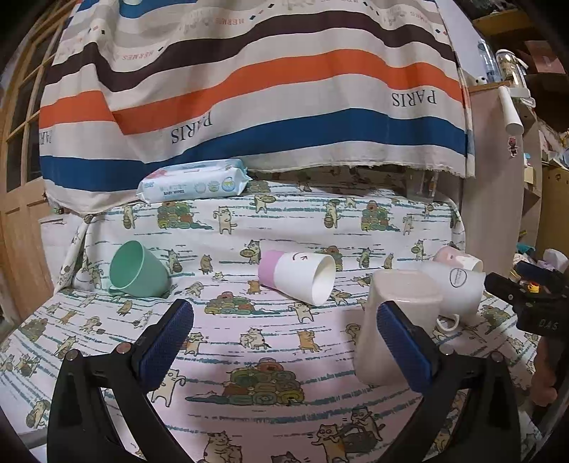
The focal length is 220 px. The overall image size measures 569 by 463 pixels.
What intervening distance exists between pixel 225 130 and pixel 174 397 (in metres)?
0.464

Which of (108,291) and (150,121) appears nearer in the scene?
(108,291)

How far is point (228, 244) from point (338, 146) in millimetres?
278

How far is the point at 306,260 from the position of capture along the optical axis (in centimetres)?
31.3

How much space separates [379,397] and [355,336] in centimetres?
10.0

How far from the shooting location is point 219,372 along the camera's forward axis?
0.192 m

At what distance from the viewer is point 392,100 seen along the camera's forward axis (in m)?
0.393

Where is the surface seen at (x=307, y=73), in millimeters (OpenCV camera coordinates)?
(50, -333, 351)

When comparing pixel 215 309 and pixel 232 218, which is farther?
pixel 232 218

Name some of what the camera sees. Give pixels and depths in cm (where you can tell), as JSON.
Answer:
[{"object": "black oval label", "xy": [455, 285], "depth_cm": 23.1}, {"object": "door", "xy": [21, 232]}, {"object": "baby wipes pack", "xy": [193, 183], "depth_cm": 35.8}, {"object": "striped hanging cloth", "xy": [248, 89], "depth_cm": 37.1}, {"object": "beige square cup", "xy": [375, 344], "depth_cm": 16.4}, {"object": "green cup", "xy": [137, 270]}]

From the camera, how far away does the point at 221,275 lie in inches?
16.07

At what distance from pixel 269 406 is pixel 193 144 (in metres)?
0.490

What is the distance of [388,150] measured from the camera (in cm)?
41.9

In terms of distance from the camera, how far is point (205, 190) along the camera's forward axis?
1.203 ft

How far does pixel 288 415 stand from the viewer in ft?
0.475

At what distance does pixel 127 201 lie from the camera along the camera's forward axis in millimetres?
362

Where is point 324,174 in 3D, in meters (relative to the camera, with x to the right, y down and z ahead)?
(0.110, -0.167, 0.555)

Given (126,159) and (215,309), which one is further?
(126,159)
